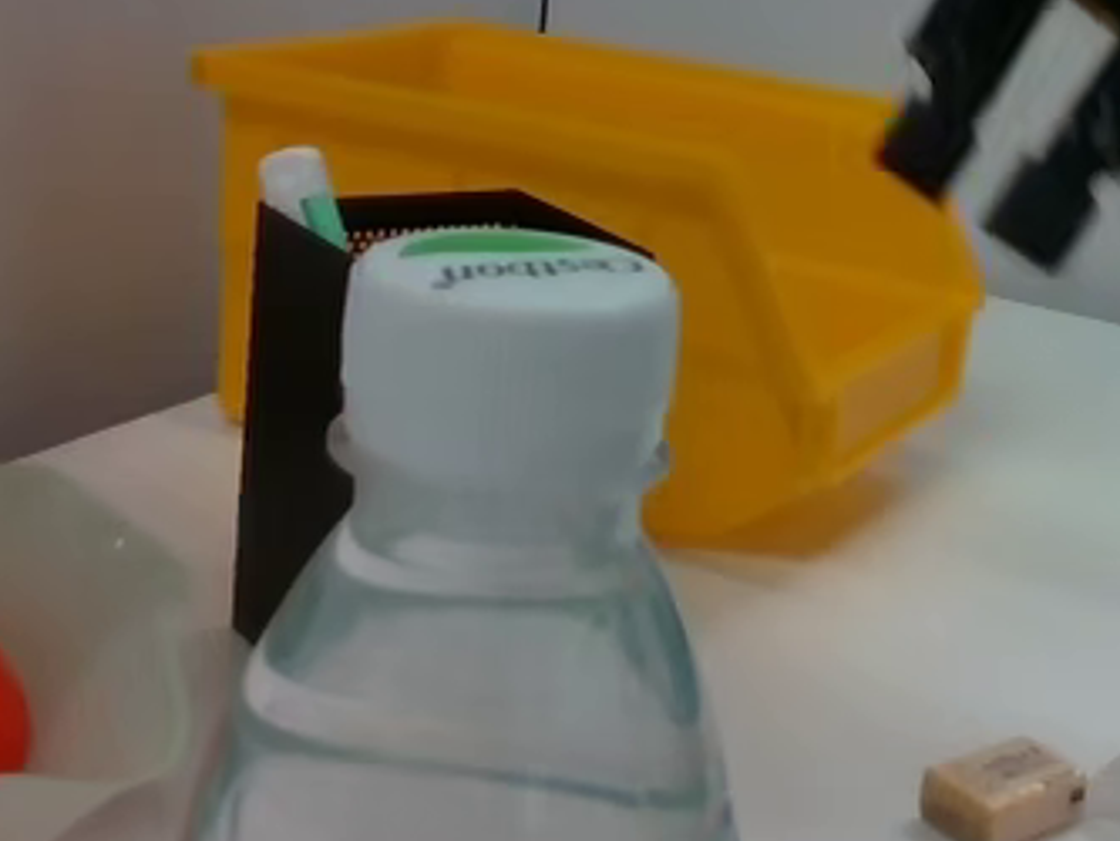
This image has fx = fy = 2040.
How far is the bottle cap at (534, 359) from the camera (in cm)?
19.2
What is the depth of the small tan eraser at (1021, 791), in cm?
46.1
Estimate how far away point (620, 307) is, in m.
0.190
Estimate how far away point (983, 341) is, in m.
0.844
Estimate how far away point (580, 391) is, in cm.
18.8
